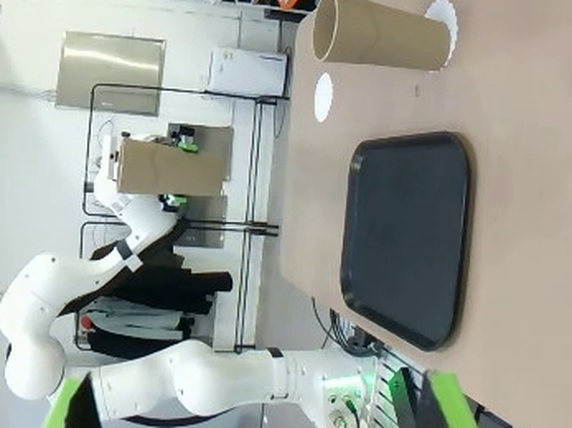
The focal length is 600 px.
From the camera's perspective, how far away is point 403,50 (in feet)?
2.244

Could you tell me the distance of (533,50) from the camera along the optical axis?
55.1cm

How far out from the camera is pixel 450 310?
659 mm

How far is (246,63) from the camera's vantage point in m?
4.617

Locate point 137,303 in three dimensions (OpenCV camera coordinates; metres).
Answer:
(-1.130, 0.691, 4.385)

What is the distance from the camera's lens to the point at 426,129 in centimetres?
76.1

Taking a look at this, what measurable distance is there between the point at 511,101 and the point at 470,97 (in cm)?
8.2

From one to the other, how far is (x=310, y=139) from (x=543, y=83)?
711mm

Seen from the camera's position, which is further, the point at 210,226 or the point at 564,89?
the point at 210,226

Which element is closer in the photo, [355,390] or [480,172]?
[480,172]

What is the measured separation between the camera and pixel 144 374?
1.064 meters

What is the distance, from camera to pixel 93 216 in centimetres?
440.6

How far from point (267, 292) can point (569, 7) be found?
170.01 inches

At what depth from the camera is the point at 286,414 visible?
4049 mm

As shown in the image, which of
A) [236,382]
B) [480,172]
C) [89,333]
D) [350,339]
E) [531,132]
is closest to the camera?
[531,132]

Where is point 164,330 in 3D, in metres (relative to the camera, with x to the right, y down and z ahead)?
(-0.928, 0.895, 4.402)

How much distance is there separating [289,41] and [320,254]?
12.920ft

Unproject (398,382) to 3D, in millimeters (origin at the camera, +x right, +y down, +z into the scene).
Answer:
(212, 311, 1052)

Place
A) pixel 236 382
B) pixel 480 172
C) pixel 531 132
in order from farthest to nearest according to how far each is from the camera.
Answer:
1. pixel 236 382
2. pixel 480 172
3. pixel 531 132

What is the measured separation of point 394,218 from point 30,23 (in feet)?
14.450

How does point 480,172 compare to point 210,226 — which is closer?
point 480,172

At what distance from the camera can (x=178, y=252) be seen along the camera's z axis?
4.722 m

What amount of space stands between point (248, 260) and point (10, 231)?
196.8 centimetres
